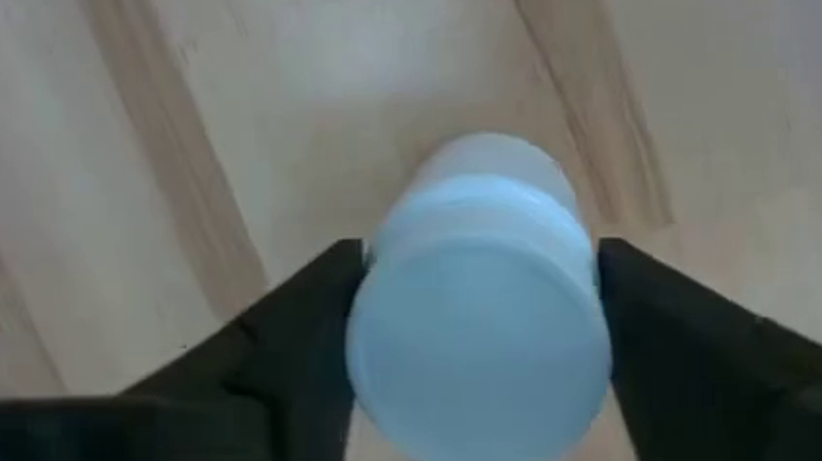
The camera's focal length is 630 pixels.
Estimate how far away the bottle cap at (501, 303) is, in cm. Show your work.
Physical size ≈ 3.3 cm
Opposite edges: (354, 303), (601, 303)
Size in pixels = 601 - 354 = 247 px
Depth = focal length × physical size / size in pixels = 630 × 3.3 / 247 = 8.4 cm
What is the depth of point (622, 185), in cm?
14.5
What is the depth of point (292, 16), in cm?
14.9
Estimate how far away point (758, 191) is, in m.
0.141
